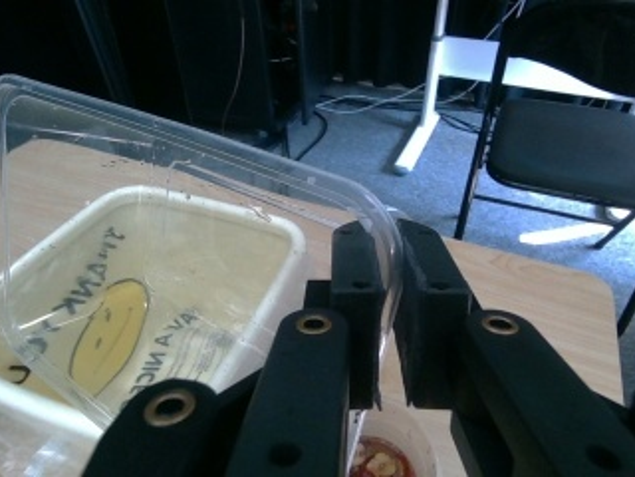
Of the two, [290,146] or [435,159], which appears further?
[290,146]

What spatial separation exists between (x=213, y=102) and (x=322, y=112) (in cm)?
60.5

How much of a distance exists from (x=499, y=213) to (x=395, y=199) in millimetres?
358

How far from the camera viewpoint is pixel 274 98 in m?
1.684

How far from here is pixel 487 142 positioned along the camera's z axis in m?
0.971

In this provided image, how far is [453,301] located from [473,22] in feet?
6.470

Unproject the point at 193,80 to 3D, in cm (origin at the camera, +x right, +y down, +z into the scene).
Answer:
(-44.8, -57.4, 158.7)

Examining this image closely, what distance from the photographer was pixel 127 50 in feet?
4.973

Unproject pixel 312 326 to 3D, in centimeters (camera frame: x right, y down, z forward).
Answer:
(-0.1, 1.5, 7.3)

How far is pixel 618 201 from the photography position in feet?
2.729

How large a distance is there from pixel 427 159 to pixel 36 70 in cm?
135.9

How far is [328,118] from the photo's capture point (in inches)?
79.81

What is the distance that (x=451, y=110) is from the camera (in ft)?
6.633

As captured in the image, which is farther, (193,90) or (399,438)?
(193,90)

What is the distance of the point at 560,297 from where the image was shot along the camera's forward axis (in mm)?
410

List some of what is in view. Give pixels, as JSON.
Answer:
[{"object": "open tub", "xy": [120, 299]}]

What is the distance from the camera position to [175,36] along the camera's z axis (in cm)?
146.9
